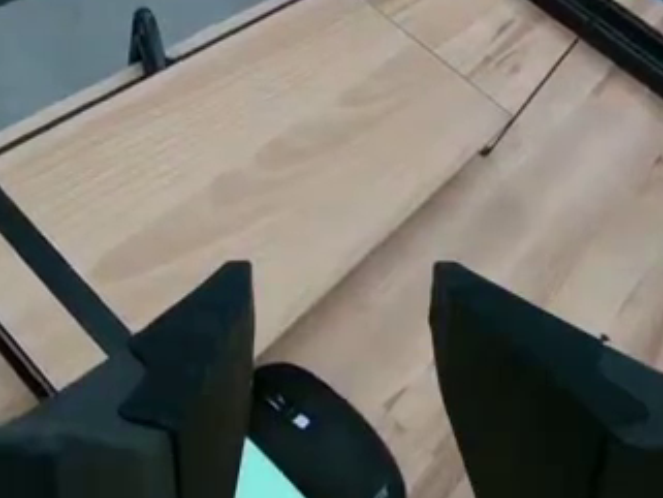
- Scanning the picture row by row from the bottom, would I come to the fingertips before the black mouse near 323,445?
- No.
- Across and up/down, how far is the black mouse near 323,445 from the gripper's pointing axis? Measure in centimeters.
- Move 1.1 cm right and 21.8 cm down.
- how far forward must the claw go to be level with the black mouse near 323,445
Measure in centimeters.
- Something like 21.3 cm.
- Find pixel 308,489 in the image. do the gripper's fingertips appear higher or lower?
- In the image, the gripper's fingertips appear higher than pixel 308,489.
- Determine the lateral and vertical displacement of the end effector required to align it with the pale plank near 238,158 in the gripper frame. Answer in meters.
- You'd move 0.045 m left and 0.093 m down.
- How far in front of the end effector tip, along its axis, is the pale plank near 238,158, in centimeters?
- It's 36.1 cm.
